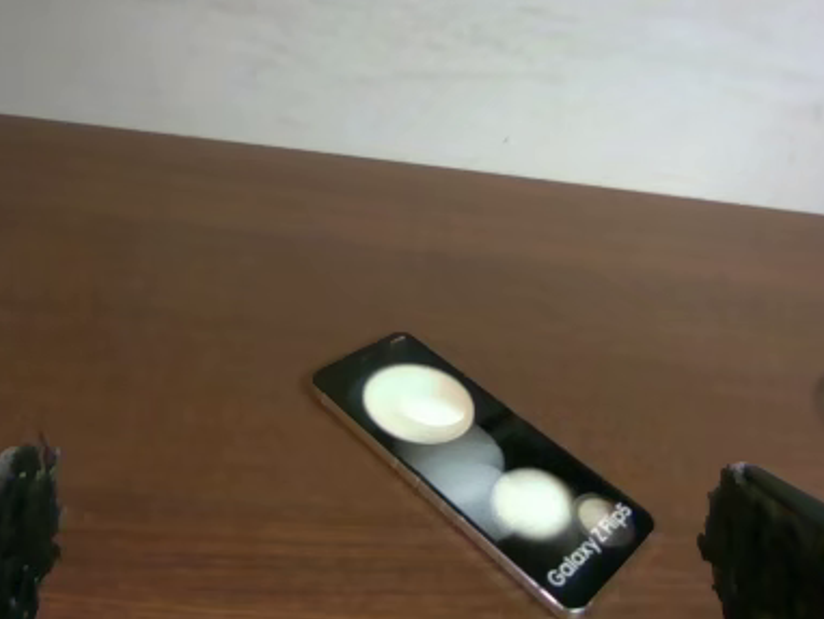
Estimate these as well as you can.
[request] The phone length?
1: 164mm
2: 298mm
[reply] 1
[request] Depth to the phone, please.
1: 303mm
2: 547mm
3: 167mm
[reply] 1
